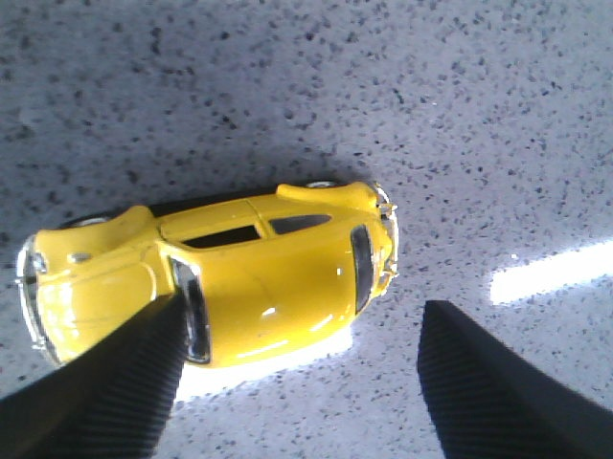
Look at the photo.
- What's the range from the camera to the yellow beetle seen at (240,277)? Tell me briefly.
- It's about 115 millimeters away.
- Distance between the spot at (447,213) and the yellow beetle seen at (240,277) please
Tell me briefly.
- 95 millimeters or so.
- How far does the camera sit from the spot at (94,154)? Tell me briefly.
- I'd estimate 132 millimeters.
- I'd like the distance from the camera to the spot at (327,386). Tell me briefly.
- Roughly 175 millimeters.
- I wonder if the spot at (411,425) is further away from the camera than the spot at (192,145). Yes or no?
- Yes
